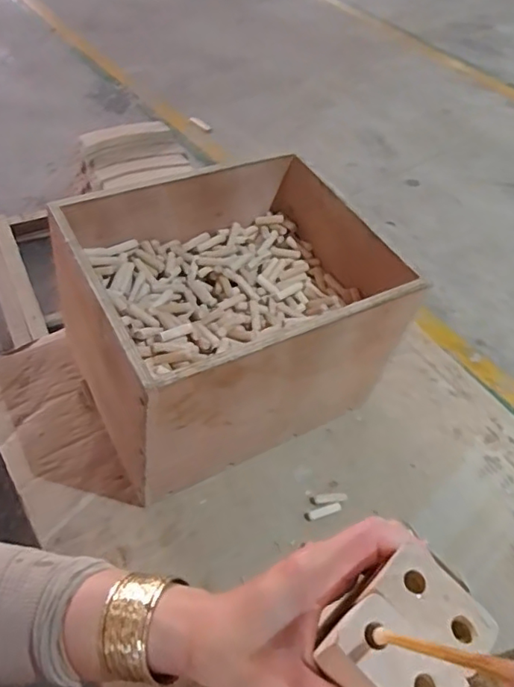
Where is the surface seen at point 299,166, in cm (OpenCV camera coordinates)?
(5.3, -22.8, 70.8)

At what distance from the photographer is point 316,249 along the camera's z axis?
0.722 m

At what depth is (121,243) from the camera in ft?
2.182

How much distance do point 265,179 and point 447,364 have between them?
1.251 ft

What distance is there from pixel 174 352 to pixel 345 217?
26.7cm

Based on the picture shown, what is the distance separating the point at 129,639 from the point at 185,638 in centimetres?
3.6

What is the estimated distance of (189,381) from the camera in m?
0.474

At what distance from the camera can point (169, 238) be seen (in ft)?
2.295

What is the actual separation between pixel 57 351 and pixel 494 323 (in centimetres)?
177.2

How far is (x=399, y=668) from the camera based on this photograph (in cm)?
23.1

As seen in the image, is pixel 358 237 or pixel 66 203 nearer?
pixel 66 203

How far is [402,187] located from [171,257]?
2.248 meters

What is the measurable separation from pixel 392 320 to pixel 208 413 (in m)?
0.220

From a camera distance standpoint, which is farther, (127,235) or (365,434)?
(365,434)

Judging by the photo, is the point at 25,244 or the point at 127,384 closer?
the point at 127,384

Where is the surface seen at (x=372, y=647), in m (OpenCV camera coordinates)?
(0.045, 0.119, 0.232)

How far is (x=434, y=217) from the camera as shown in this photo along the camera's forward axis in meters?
2.352

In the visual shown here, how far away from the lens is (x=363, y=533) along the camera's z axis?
27.5 centimetres

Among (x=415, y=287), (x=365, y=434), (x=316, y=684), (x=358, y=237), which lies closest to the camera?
(x=316, y=684)

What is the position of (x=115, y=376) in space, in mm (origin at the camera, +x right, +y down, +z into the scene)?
(-132, 29, 515)

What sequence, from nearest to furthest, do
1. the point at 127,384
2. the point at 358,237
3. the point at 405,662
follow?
the point at 405,662 < the point at 127,384 < the point at 358,237

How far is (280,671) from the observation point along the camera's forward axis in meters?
0.261

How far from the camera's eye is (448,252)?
2213 millimetres
